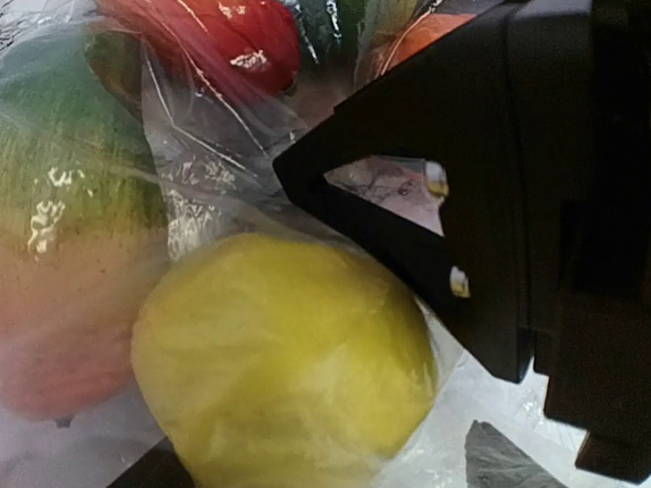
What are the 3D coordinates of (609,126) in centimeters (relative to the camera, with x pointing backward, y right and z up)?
(-2.9, 2.8, 1.2)

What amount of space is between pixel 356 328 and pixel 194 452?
0.149ft

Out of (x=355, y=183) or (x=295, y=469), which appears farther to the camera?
(x=355, y=183)

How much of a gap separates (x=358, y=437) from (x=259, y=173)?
0.099 meters

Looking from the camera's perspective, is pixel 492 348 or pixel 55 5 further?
pixel 55 5

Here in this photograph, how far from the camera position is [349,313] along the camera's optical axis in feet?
0.247

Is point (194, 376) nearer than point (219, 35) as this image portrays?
Yes

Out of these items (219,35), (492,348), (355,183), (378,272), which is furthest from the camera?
(355,183)

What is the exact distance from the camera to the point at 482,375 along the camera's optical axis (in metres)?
0.154

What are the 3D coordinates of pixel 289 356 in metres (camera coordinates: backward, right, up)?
(-0.071, -0.007, -0.021)

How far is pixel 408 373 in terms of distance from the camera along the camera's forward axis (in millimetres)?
77

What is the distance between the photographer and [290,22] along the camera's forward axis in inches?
4.75

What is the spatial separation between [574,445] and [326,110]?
8.73 inches

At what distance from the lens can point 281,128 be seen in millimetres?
146

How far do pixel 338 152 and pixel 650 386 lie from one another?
0.213ft

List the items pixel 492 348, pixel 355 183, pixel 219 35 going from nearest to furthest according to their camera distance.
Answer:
1. pixel 492 348
2. pixel 219 35
3. pixel 355 183

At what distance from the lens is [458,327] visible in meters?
0.071

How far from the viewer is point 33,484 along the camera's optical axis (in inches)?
3.35

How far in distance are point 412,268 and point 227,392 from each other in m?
0.047

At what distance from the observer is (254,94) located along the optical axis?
12.9 cm

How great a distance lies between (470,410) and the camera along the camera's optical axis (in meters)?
0.147

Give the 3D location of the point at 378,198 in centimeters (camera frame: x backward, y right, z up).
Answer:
(-15.6, 2.2, 1.9)
